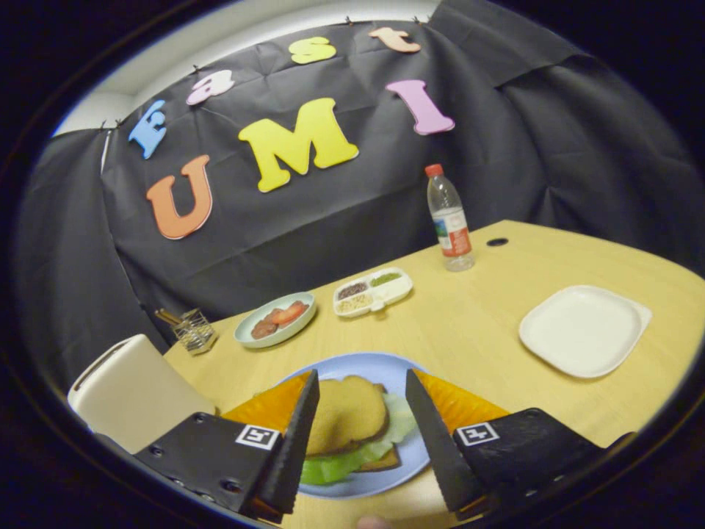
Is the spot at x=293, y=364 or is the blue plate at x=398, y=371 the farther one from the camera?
the spot at x=293, y=364

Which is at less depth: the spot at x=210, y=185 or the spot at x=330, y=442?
the spot at x=330, y=442

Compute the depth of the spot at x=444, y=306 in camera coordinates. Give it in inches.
13.3 in

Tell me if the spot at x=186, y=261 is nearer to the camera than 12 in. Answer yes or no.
no

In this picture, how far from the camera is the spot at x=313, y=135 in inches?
27.2 in

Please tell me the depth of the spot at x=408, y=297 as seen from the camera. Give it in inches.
16.7 in

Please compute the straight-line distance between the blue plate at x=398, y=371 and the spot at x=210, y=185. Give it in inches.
34.5 in

